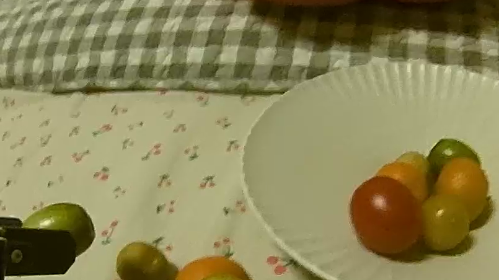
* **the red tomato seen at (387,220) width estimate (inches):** 1.3
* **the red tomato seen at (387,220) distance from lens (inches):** 8.0
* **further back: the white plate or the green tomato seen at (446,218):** white plate
